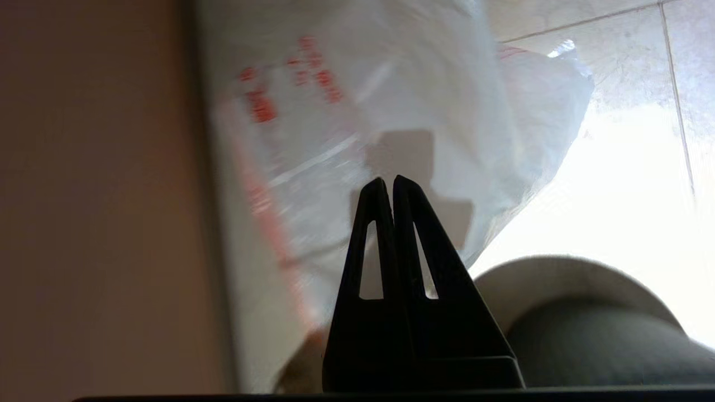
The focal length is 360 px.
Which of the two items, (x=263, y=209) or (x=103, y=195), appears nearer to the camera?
(x=103, y=195)

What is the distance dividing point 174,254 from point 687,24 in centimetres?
69.5

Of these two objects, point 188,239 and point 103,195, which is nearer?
point 103,195

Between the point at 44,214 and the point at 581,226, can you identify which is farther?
the point at 581,226

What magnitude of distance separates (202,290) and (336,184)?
253 mm

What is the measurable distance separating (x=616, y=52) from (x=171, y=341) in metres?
0.667

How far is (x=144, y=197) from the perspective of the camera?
1.536ft

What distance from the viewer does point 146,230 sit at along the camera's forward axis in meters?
0.462

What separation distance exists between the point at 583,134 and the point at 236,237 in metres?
0.525

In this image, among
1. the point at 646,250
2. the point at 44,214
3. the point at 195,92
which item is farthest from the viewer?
the point at 195,92

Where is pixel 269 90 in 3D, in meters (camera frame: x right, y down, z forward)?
(-0.139, -0.183, 0.577)

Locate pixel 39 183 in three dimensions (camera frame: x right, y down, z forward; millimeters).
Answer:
(-307, -22, 352)

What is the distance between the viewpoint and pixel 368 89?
53.5 centimetres

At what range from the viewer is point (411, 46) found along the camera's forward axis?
0.514 metres

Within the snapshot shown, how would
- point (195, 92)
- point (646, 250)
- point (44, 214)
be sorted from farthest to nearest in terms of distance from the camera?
point (195, 92) → point (646, 250) → point (44, 214)

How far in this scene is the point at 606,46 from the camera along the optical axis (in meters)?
0.447

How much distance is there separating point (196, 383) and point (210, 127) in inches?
15.32

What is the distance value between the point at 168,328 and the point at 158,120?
28.1 centimetres

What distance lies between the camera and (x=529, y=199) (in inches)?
18.94

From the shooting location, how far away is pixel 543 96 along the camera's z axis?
1.541 ft

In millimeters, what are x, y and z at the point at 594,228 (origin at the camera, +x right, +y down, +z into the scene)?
(299, 28, 461)

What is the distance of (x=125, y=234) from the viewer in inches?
17.07

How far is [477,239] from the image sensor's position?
49.3 cm
